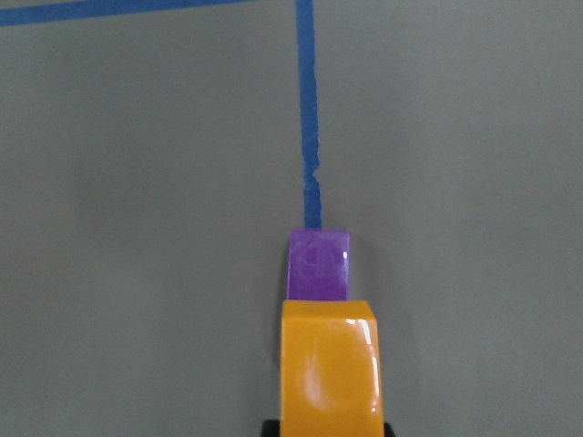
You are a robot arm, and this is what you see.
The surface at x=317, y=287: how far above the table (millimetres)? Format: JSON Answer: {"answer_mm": 28}
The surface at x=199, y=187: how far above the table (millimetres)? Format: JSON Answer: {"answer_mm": 0}
